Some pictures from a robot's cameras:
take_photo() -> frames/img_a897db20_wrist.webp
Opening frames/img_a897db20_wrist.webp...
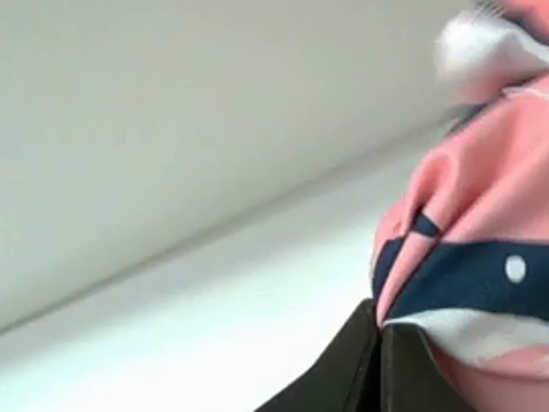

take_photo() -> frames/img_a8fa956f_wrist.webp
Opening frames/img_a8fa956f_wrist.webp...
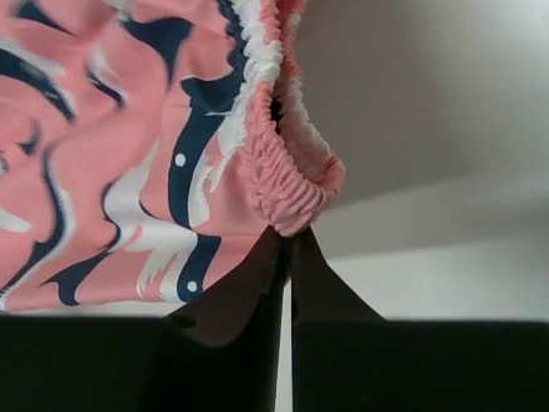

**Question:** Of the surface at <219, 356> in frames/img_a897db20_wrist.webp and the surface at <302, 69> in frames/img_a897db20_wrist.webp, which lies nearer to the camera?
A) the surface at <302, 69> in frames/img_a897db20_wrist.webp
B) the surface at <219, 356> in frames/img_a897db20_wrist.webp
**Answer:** A

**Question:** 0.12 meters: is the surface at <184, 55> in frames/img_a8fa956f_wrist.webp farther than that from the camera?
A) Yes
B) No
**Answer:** A

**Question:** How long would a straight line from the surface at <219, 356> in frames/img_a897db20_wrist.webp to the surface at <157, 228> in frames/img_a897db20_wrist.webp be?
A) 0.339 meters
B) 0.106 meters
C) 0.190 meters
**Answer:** B

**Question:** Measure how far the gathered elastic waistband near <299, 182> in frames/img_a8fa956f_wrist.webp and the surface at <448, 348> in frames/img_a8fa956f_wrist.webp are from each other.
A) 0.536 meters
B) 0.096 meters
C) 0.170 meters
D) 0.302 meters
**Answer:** B

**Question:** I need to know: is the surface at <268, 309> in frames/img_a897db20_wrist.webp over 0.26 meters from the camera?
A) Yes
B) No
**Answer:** A

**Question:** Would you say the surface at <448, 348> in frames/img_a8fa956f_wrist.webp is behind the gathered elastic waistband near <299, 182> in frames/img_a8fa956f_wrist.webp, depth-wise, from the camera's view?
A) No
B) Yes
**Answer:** A

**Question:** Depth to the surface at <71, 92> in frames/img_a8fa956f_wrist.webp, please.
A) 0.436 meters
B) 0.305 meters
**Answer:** B

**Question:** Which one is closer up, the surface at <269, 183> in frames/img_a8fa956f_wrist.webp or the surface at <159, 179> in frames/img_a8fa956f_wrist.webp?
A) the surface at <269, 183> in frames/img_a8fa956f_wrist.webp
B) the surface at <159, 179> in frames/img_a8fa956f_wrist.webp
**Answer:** A

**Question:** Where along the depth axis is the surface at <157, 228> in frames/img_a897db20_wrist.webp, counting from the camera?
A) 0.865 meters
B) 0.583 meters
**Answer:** B

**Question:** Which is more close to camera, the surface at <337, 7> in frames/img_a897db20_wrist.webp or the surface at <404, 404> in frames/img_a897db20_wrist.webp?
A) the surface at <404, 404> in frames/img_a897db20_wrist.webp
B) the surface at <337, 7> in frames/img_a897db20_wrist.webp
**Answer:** A

